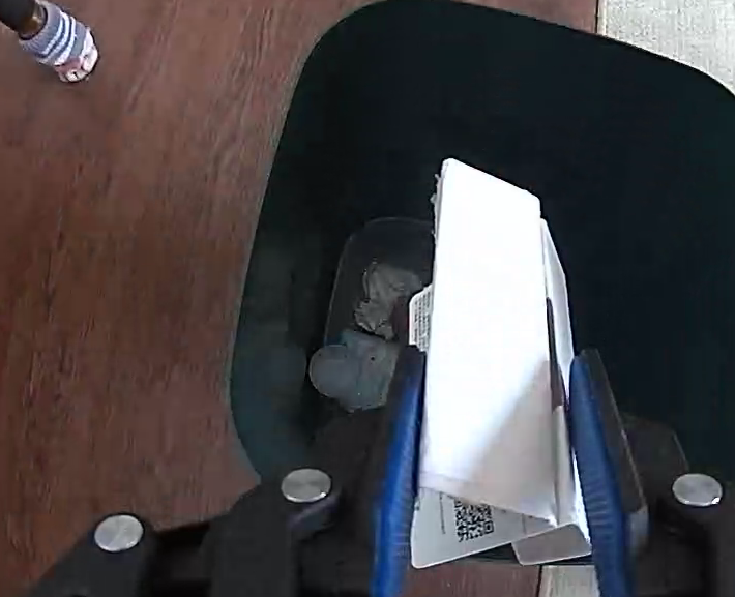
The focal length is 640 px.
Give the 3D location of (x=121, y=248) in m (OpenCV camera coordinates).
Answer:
(-0.213, -0.036, 0.520)

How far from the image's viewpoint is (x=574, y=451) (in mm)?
103

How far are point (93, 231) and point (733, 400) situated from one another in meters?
0.50

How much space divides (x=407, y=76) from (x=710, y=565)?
0.28 m

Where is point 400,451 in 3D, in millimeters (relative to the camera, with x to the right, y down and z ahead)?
(4, 23, 94)

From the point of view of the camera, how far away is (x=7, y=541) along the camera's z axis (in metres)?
0.48

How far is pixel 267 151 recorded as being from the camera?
0.53m

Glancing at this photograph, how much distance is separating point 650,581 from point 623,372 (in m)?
0.34

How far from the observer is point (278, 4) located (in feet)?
1.82

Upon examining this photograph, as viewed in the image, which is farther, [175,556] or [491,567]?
[491,567]

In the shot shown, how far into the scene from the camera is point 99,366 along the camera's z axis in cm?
50.5

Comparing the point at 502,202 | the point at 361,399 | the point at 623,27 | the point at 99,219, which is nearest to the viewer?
the point at 502,202

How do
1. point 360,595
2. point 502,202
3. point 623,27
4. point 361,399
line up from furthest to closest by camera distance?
point 623,27, point 361,399, point 502,202, point 360,595

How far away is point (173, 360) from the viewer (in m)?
0.51

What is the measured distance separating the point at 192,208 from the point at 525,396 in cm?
46.4

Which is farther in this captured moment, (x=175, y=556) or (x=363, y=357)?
(x=363, y=357)

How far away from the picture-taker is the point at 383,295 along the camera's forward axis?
484mm

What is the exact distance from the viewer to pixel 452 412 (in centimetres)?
10.9

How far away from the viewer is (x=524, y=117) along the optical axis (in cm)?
33.0

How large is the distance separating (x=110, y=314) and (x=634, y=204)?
41.8cm

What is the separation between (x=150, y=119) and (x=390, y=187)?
23.9cm

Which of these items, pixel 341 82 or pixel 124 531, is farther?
pixel 341 82

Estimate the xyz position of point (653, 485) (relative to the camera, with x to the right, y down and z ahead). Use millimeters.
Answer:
(38, 27, 80)
